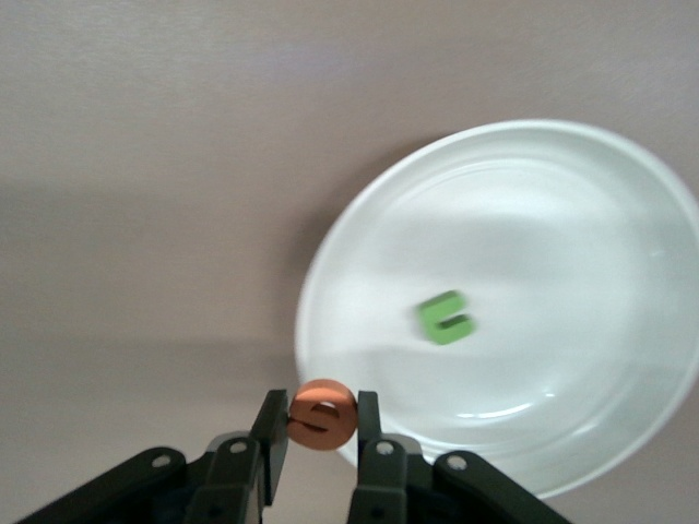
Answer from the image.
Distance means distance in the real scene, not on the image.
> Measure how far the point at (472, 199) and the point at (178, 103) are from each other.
roughly 14.1 centimetres
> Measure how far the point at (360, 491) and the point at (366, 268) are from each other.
roughly 12.2 centimetres
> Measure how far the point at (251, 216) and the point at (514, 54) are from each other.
roughly 14.1 centimetres
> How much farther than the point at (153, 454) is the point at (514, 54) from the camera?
roughly 7.6 centimetres
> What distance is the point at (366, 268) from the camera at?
roughly 20.5 centimetres
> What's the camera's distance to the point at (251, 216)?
roughly 20.3 centimetres
